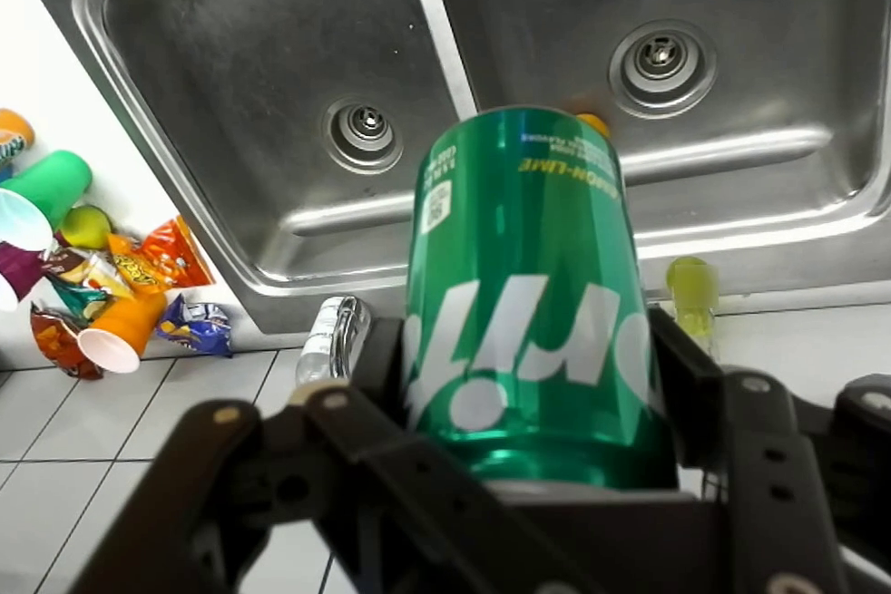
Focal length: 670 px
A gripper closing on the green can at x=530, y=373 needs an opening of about 5.1 centimeters.
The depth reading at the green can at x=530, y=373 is 11.8 centimeters.
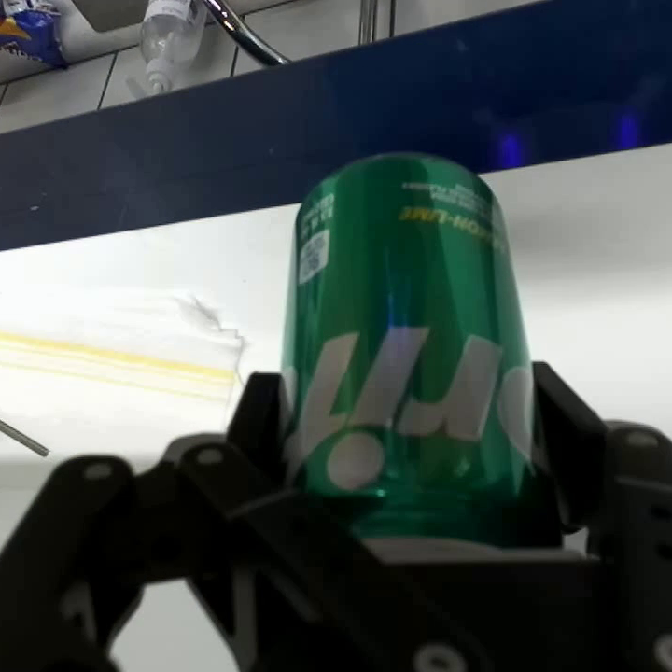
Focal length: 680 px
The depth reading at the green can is 13.1 centimeters.
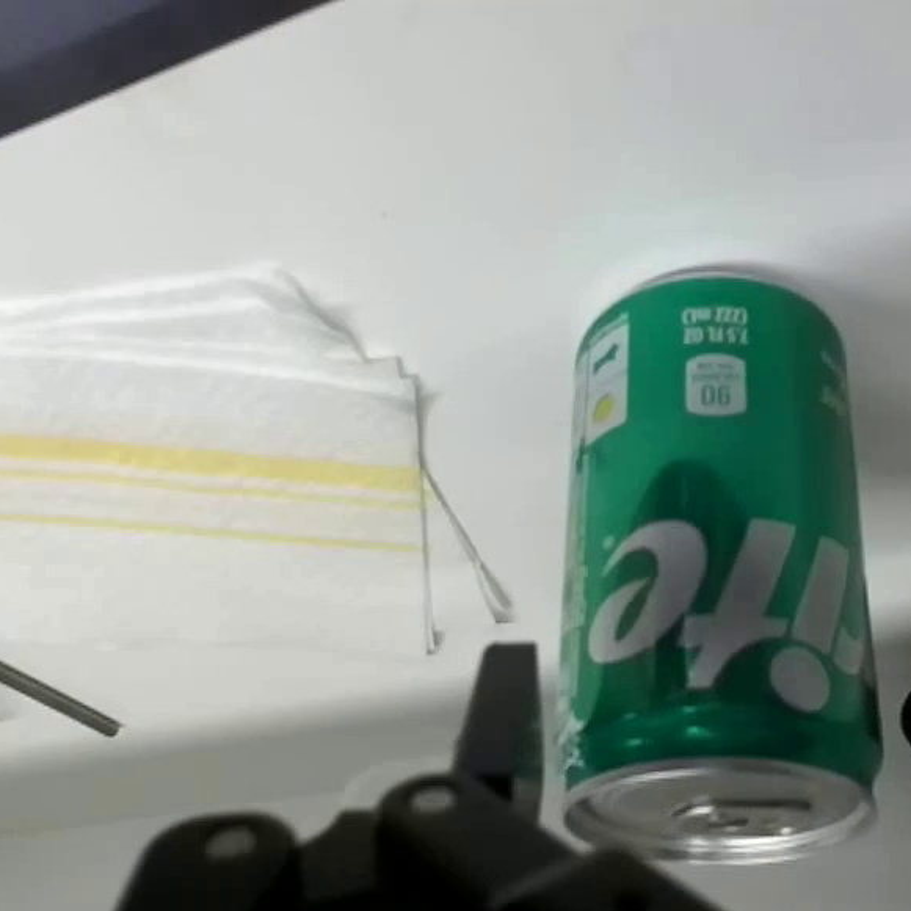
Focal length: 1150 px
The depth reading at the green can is 18.3 centimeters.
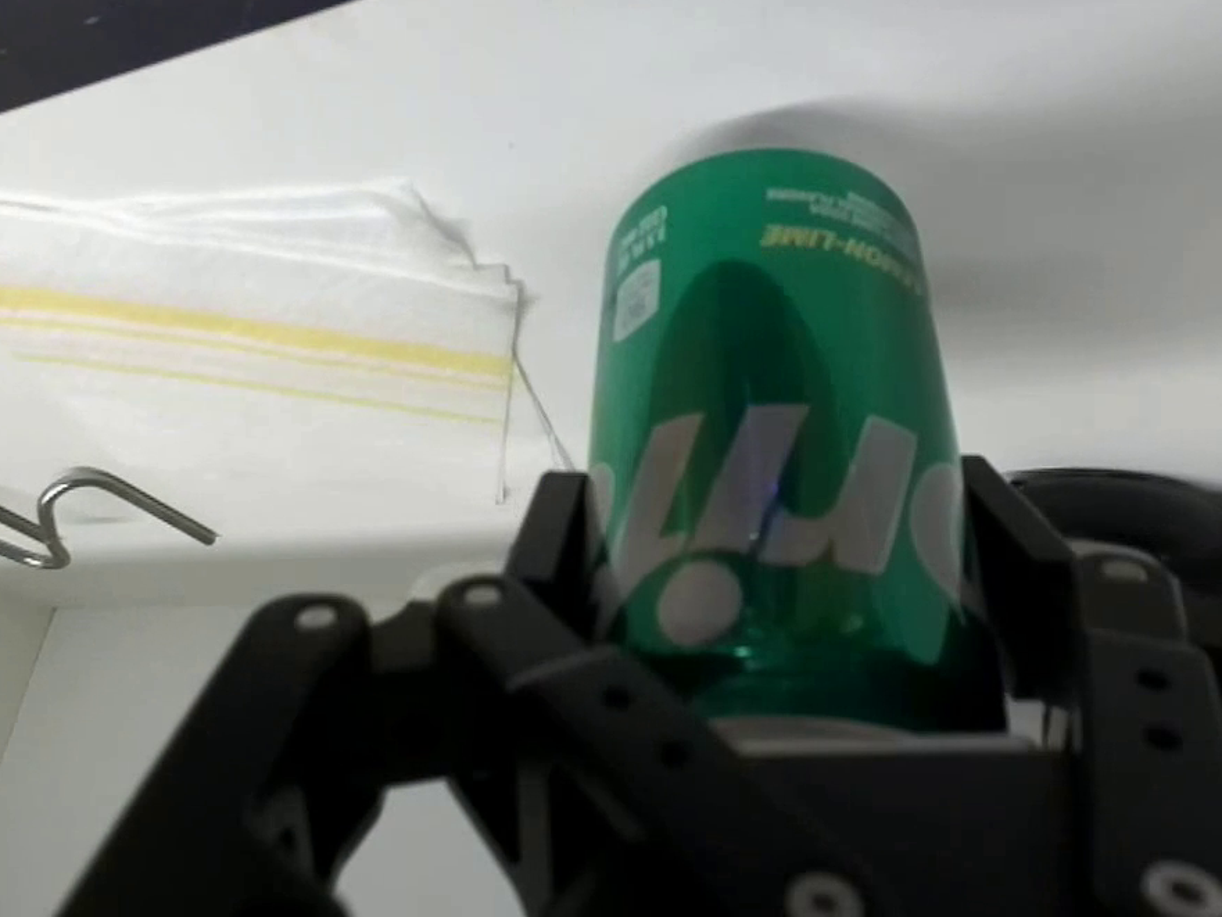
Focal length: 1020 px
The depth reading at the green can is 13.3 centimeters.
